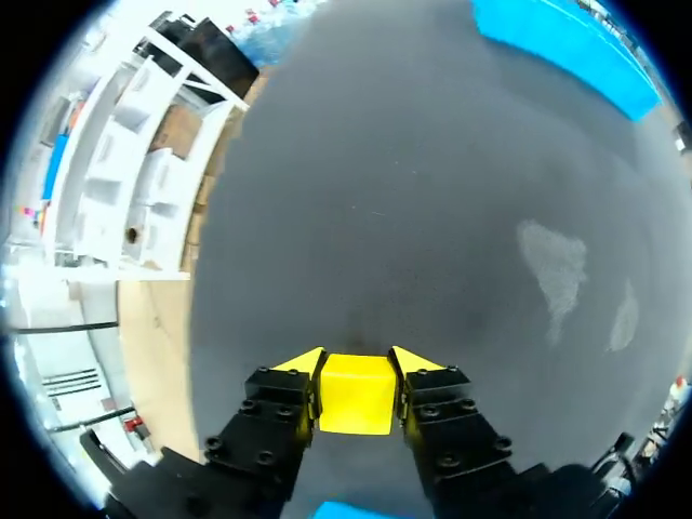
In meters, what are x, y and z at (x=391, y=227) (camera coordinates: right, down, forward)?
(0.019, -0.020, 0.121)

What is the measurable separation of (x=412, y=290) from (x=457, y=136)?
0.317 feet

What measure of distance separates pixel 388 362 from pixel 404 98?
0.520 ft

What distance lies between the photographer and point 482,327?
10.8cm

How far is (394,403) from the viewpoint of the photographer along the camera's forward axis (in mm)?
86

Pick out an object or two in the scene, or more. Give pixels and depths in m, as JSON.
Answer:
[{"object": "yellow cube", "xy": [357, 393], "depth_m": 0.085}]

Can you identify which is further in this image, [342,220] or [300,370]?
[342,220]

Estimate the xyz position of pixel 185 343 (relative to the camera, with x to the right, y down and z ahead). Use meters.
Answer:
(-1.127, 0.520, 1.118)

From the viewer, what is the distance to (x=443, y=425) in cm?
5.4

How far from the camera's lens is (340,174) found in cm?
12.8

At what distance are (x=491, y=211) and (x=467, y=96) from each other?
8.5 cm

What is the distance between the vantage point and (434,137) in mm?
116

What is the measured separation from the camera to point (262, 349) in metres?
0.138

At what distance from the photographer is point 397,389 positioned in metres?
0.085

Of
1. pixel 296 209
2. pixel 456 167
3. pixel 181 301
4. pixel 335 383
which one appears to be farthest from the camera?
pixel 181 301

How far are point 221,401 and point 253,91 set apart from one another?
1.682 m

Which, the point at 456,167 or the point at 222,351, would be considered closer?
the point at 456,167

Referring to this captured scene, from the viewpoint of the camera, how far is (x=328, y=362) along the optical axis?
0.321 feet
